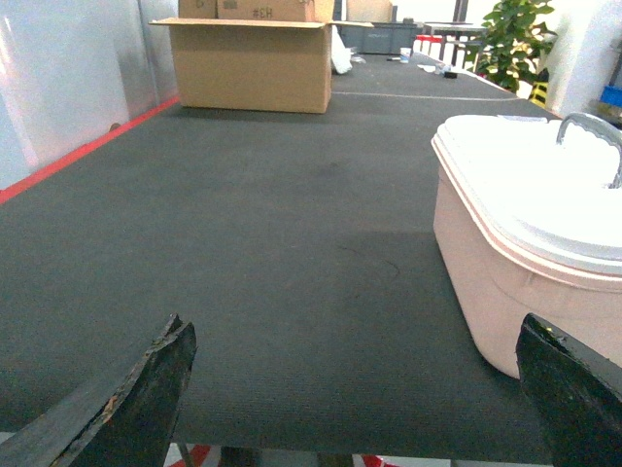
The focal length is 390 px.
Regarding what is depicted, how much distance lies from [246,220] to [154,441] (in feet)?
1.752

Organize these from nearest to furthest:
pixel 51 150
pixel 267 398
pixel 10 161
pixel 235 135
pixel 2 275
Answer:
pixel 267 398 < pixel 2 275 < pixel 10 161 < pixel 51 150 < pixel 235 135

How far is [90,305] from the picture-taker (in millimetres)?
429

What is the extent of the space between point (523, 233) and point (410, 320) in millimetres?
177

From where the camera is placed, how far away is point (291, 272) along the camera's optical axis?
0.487 m

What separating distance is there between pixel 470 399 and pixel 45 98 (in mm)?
945

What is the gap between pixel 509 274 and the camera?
29.1 cm

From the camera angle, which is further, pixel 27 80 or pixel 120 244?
pixel 27 80

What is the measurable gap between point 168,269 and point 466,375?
0.361 m

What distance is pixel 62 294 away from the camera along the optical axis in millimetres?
443

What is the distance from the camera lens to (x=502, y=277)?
11.86 inches

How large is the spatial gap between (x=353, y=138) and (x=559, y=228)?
0.778 meters

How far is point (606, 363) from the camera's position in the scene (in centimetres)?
8.0

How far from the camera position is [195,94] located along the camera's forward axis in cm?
120.8

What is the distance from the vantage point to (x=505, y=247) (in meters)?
0.274

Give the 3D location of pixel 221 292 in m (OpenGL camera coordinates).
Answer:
(-0.114, -0.058, -0.453)

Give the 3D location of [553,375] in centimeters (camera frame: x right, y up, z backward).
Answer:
(5.2, -3.0, -8.6)

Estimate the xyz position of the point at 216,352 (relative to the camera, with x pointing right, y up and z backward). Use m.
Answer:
(-0.099, -0.107, -0.376)

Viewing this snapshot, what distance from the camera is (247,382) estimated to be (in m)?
0.351

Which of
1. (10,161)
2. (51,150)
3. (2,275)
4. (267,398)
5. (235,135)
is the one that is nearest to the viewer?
(267,398)

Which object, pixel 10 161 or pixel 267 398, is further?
pixel 10 161

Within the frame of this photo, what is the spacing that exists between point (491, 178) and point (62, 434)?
0.350 meters
